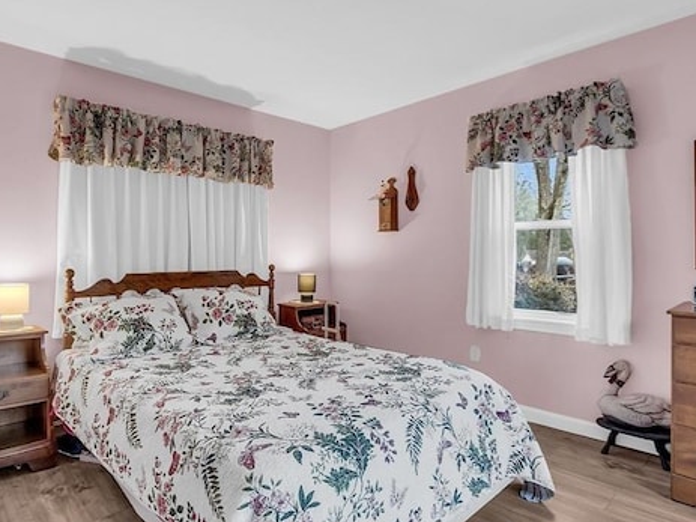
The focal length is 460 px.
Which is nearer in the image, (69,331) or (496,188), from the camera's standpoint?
(69,331)

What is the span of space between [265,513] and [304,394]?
2.23 feet

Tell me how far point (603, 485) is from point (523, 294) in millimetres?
1438

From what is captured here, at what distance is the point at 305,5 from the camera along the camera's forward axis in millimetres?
2512

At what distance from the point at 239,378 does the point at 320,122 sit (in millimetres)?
3137

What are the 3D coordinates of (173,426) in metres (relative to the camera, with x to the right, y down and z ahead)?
(-0.65, 0.61, 1.66)

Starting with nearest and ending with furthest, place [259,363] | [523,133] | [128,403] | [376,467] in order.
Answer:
[376,467] → [128,403] → [259,363] → [523,133]

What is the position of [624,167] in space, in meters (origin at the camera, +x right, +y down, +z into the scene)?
(1.68, -0.57, 2.99)

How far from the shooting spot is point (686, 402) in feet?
7.87

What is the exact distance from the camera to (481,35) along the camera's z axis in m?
2.95

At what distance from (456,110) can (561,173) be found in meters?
0.96

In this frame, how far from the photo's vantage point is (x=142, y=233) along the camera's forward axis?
3.35m

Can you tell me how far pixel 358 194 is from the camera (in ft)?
15.1

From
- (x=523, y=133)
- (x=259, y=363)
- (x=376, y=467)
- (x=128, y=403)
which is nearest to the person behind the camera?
(x=376, y=467)

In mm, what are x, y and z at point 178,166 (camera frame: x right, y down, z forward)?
(-1317, -730, 3491)

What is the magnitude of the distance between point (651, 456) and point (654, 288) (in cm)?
102

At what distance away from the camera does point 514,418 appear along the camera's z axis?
232 centimetres

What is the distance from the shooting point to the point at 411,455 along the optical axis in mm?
1723

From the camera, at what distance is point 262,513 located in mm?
1293

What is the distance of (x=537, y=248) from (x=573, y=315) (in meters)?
0.53

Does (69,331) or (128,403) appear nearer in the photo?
(128,403)

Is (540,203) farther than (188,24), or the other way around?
(540,203)

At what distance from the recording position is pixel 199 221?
12.1 feet
